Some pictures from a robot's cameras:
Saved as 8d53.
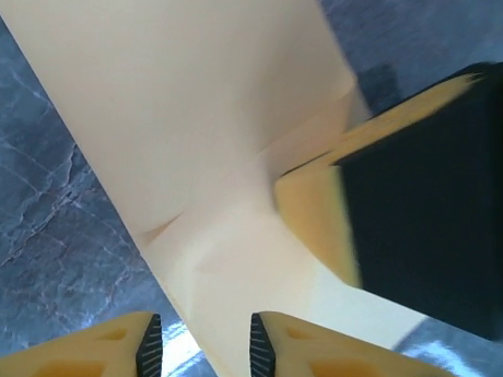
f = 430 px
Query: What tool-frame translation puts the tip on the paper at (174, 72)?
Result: 1.0 cm left, 4.1 cm up, 6.5 cm forward
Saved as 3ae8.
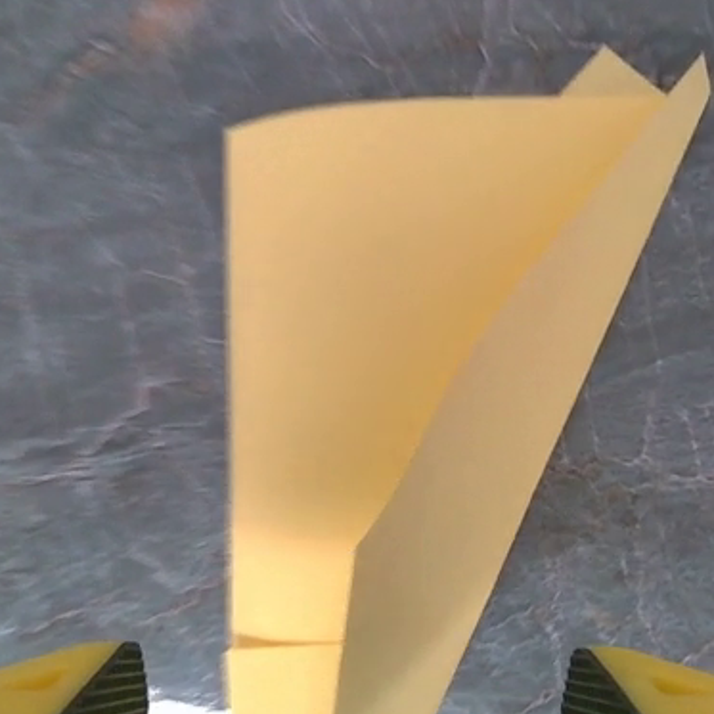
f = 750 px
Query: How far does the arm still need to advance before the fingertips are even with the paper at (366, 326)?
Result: 6.2 cm
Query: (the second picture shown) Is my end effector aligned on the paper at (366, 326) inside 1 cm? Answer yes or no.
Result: no
